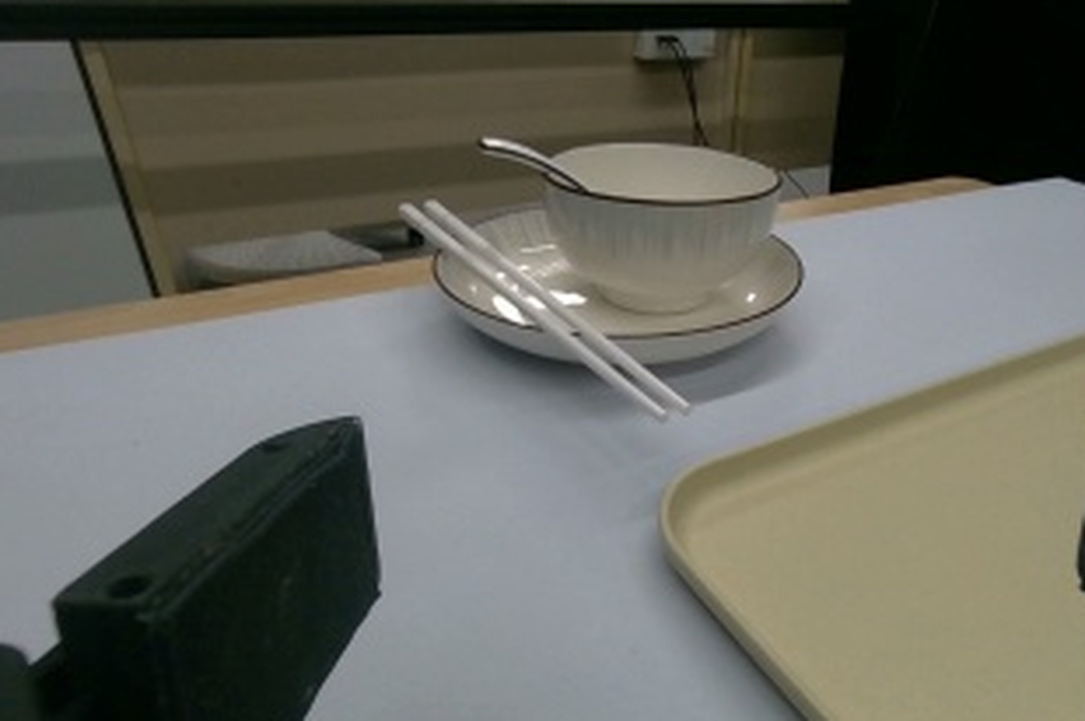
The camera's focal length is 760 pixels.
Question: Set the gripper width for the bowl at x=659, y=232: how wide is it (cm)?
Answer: 10.0 centimeters

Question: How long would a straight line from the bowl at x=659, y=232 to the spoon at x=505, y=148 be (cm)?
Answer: 7.9 centimeters

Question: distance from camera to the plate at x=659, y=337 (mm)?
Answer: 306 millimeters

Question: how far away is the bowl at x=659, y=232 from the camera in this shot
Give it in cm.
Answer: 32.2 centimeters

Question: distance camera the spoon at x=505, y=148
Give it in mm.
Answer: 334 millimeters

